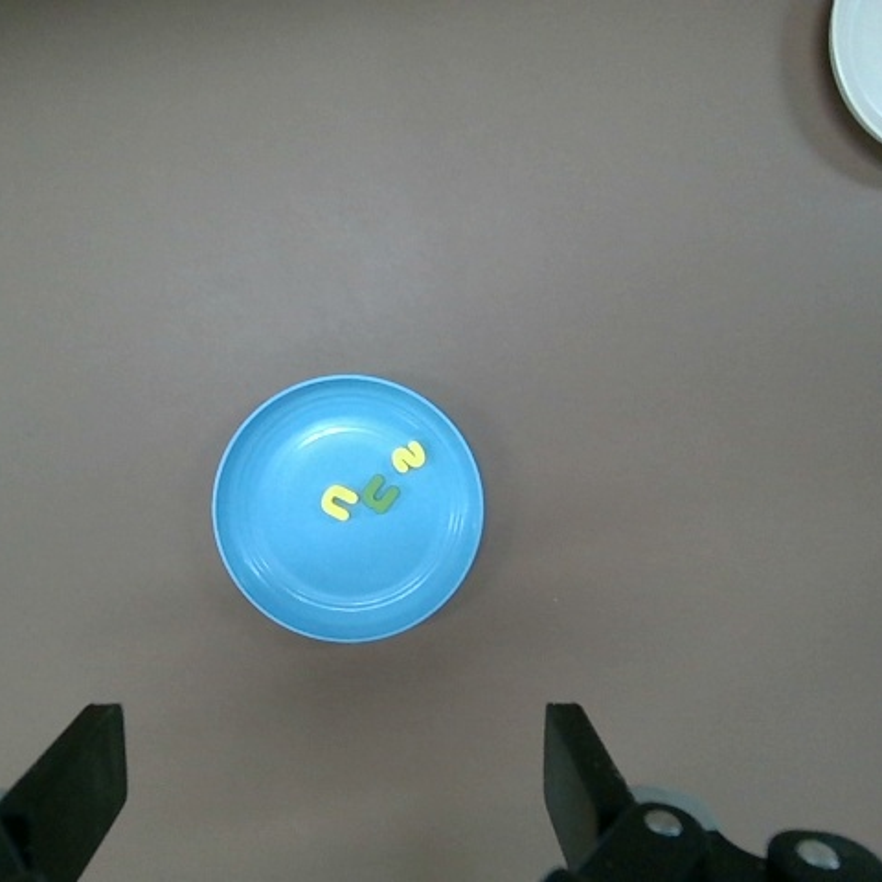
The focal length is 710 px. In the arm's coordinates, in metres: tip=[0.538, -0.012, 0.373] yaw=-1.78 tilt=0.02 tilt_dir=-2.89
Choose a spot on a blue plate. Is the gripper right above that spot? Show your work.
Blue plate: pixel (346, 487)
Going straight down, the gripper lands at: (365, 479)
Offset right in the picture: about -0.014 m
Offset up in the picture: about -0.005 m
Picture right, in the arm's axes = (cos(yaw), sin(yaw)) = (cos(-1.78), sin(-1.78)) = (-0.208, -0.978)
Picture up, in the arm's axes = (-sin(yaw), cos(yaw)) = (0.978, -0.208)
Move = offset right * picture right + offset up * picture up = -0.014 * (-0.208, -0.978) + (-0.005) * (0.978, -0.208) = (-0.002, 0.015) m
Target = tip + move = (0.538, -0.012) + (-0.002, 0.015) = (0.536, 0.003) m
Length of the move = sqrt((-0.002)^2 + 0.015^2) = 0.015 m
Lined up (within 0.02 m)? 0.015 < 0.02, so yes
